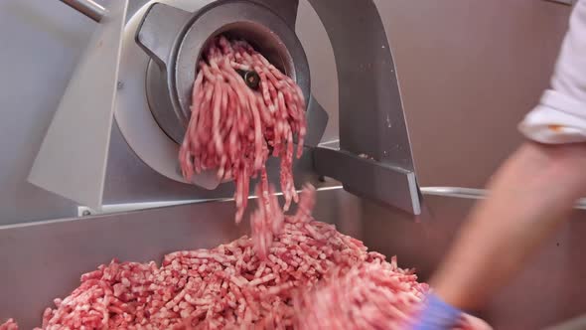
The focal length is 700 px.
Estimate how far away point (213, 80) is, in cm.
102.1
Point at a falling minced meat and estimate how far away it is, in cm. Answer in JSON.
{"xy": [242, 119], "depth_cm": 102.5}
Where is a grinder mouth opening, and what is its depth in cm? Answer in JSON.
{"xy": [257, 43], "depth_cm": 112.2}
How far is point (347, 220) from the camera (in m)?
1.267
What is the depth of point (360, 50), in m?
1.144
